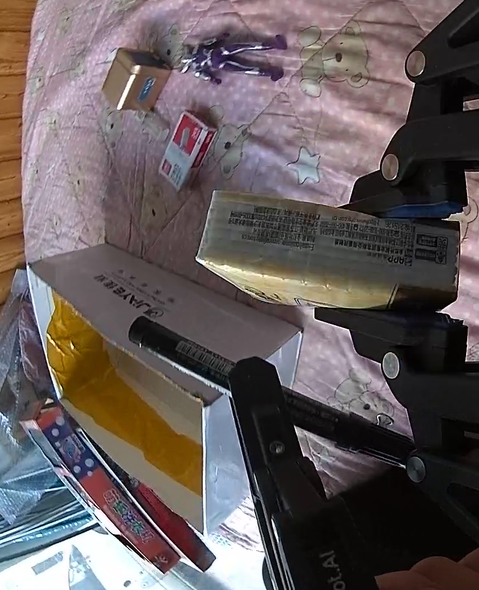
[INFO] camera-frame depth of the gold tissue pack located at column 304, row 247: 9.0 centimeters
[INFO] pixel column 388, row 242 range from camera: 8.3 centimeters
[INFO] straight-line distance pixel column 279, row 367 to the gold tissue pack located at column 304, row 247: 20.5 centimeters
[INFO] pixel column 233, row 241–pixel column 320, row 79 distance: 18.6 centimeters
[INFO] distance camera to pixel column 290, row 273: 9.0 centimeters
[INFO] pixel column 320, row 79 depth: 20.7 centimeters
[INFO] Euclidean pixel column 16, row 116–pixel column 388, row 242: 73.5 centimeters
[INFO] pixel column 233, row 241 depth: 9.5 centimeters
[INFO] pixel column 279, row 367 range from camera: 28.1 centimeters
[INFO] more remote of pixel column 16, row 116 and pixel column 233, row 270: pixel column 16, row 116
